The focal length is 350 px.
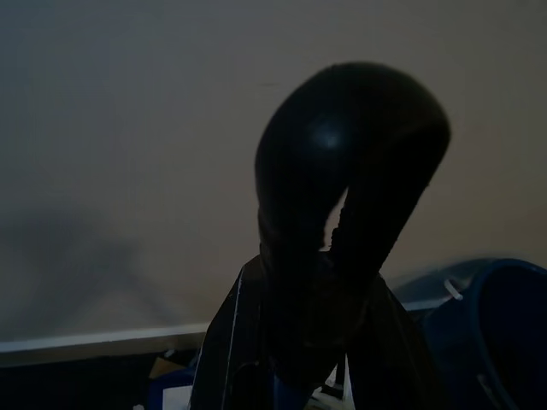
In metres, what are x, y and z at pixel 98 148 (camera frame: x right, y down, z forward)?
(-0.135, -0.040, 0.266)

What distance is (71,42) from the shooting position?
20.2 cm

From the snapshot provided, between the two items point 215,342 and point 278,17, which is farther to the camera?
point 278,17

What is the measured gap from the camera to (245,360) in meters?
0.064

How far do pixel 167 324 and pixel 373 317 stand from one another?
1.952ft

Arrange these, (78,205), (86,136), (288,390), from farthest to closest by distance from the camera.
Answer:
1. (78,205)
2. (86,136)
3. (288,390)

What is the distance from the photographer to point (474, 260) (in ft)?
1.731

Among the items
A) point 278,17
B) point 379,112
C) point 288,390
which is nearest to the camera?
point 379,112

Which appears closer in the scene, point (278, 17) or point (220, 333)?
point (220, 333)

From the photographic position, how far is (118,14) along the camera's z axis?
19.3 cm

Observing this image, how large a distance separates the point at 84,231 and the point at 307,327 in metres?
0.347

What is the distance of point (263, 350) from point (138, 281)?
428 mm

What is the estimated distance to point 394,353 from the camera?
0.214ft

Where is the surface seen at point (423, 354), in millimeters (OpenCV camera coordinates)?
(29, 30, 67)

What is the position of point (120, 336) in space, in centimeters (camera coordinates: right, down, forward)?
(-26.9, 24.1, 60.8)

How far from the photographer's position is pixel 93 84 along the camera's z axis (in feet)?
0.734

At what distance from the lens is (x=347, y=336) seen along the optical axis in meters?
0.069

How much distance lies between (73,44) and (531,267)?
0.621 metres

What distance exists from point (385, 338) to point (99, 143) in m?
0.259

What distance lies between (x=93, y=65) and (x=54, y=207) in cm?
16.3

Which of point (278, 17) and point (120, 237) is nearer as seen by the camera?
point (278, 17)

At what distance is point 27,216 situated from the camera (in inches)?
12.65

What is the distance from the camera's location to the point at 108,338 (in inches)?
23.87
